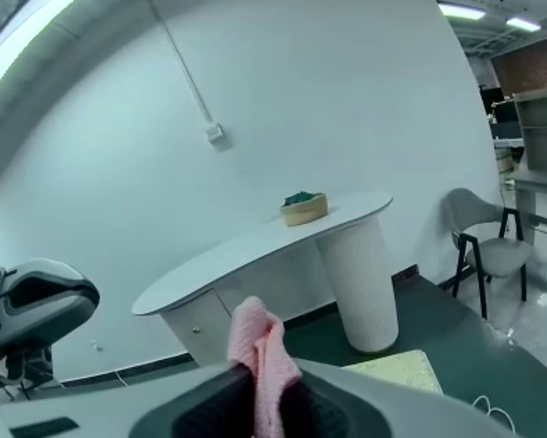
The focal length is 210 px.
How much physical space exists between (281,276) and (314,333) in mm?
454

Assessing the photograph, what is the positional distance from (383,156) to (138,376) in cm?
259.0

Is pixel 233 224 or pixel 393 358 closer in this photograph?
pixel 393 358

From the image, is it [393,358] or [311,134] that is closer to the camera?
[393,358]

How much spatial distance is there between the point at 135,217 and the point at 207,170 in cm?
55.2

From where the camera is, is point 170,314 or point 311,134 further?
point 311,134

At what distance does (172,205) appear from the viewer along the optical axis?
1.177 meters

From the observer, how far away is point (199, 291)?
65.4 cm

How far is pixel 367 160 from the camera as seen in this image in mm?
1207

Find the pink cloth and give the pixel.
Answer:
(263, 384)

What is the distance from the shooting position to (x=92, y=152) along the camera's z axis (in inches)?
42.74

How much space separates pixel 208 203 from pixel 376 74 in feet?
4.221

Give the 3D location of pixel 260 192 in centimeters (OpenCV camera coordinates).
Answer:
(-7.5, -15.2, 120.2)

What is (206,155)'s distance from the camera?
1150 mm

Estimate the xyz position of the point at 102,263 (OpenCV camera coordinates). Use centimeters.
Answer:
(-121.7, 27.3, 119.5)

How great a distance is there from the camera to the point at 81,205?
112.5cm

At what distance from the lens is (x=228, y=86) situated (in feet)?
3.616

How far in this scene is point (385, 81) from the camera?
1.137m
